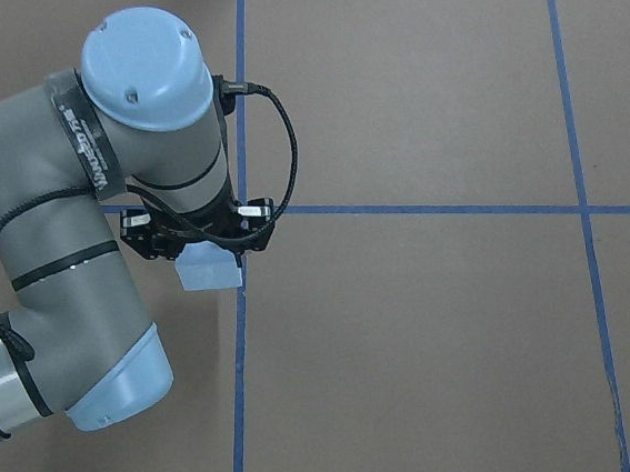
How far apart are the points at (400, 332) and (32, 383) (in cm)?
46.7
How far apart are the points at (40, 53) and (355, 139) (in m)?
0.41
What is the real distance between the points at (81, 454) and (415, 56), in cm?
62.7
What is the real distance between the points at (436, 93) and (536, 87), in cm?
12.8
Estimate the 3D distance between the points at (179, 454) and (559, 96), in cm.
63.2
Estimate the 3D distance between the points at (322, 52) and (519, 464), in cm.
54.8
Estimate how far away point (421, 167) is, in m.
0.92
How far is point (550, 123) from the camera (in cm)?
94.2
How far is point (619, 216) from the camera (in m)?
0.90
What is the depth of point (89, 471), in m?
0.79
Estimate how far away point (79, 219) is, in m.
0.49
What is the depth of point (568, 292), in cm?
86.4
